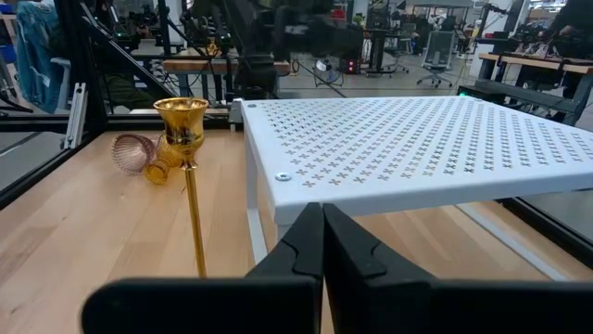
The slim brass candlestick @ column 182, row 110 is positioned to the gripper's left.
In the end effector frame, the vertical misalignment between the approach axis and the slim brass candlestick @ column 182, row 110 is 1 in up.
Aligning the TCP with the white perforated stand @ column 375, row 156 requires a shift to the right.
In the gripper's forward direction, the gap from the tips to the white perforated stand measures 4 in.
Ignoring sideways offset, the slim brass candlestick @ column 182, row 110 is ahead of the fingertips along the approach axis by 3 in.
